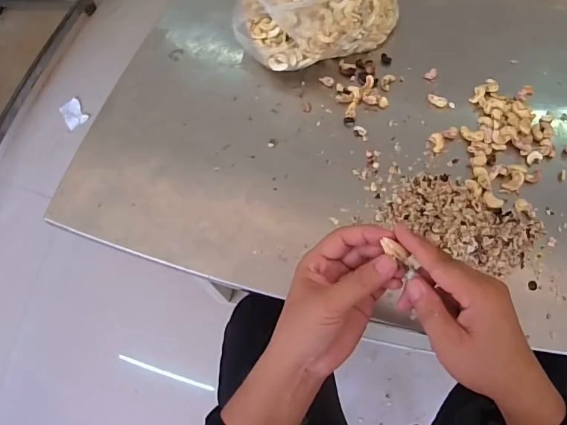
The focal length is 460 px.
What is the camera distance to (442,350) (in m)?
0.300

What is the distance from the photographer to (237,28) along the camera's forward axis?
0.547 meters

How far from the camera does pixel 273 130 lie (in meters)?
0.516

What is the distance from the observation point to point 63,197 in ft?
1.667

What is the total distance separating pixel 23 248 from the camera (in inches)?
46.40

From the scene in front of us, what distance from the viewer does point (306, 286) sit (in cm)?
35.9

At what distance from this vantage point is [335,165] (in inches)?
19.23

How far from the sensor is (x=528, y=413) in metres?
0.274

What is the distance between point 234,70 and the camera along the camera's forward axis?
0.563 metres
